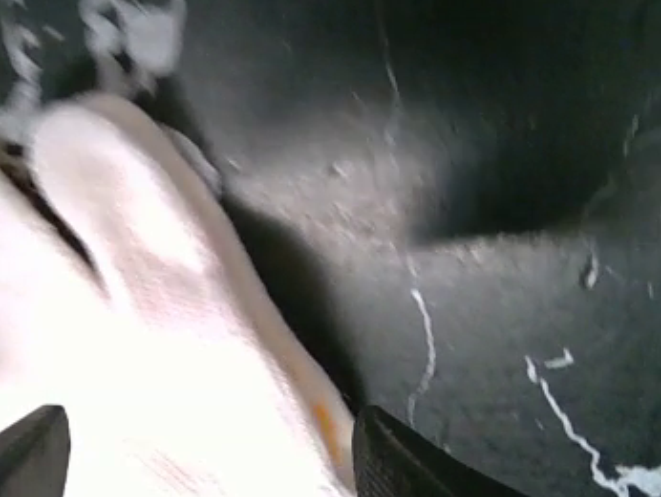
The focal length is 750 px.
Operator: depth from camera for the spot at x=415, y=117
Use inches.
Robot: About 6.4 in
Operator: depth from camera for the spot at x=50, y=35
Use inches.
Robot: About 6.6 in
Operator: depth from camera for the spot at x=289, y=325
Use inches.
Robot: About 7.7 in
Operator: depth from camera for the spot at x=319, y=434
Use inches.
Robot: About 7.2 in
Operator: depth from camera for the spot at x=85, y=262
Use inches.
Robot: About 7.2 in
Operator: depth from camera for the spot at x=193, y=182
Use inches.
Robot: About 6.9 in
